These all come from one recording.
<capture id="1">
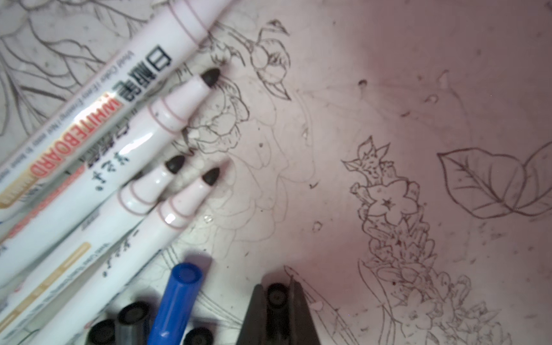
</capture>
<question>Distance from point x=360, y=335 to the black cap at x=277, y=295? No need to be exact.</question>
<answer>5 cm</answer>
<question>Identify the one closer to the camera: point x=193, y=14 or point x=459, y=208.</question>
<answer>Point x=193, y=14</answer>
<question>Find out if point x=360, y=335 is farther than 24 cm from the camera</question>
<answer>No</answer>
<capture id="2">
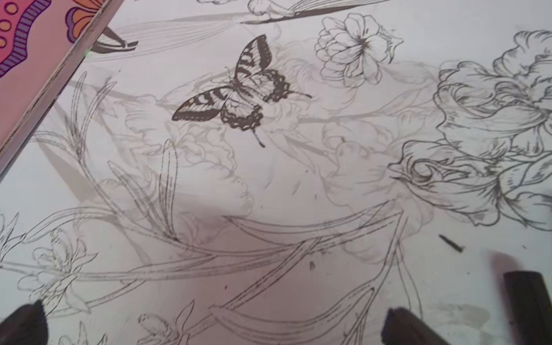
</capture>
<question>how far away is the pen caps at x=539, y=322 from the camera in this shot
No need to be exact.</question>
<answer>17 cm</answer>
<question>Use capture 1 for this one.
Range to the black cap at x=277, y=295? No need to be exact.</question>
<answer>9 cm</answer>
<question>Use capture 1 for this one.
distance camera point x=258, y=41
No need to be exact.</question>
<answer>8 cm</answer>
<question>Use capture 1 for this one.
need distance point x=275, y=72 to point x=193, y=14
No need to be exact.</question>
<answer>3 cm</answer>
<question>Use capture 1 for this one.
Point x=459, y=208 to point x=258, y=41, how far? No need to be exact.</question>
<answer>10 cm</answer>
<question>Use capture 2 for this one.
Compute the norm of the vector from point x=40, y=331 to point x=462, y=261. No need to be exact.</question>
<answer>18 cm</answer>
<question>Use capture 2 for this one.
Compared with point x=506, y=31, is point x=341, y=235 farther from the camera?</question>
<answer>No</answer>
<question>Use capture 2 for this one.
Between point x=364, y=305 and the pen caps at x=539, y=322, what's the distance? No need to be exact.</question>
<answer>6 cm</answer>
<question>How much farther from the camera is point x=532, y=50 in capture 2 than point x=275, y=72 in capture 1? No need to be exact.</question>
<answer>16 cm</answer>
